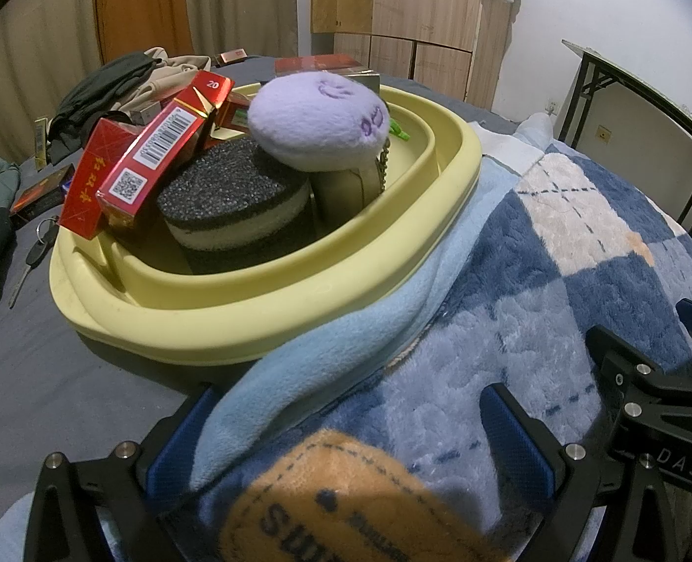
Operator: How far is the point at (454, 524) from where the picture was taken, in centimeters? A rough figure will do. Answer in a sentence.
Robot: It's 7cm away.
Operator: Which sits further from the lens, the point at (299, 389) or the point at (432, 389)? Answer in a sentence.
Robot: The point at (432, 389) is the farther one.
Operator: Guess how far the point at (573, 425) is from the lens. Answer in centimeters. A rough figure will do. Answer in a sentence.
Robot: I'd say 8cm.
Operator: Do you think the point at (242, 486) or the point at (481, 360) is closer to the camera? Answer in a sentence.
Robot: The nearer one is the point at (242, 486).
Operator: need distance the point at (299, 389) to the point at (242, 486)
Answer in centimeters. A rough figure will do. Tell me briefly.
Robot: Approximately 4cm.
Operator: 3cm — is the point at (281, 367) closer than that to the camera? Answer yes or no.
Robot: no
